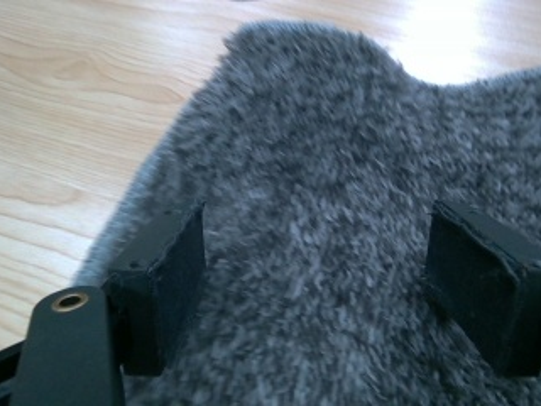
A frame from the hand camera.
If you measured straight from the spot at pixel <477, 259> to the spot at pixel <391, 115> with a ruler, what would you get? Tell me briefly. Somewhere around 6.1 centimetres.
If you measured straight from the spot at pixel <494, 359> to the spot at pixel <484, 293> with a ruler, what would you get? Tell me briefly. Somewhere around 1.2 centimetres.
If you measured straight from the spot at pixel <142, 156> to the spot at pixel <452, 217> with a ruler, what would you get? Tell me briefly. Somewhere around 11.5 centimetres.
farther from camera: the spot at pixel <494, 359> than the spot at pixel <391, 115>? no
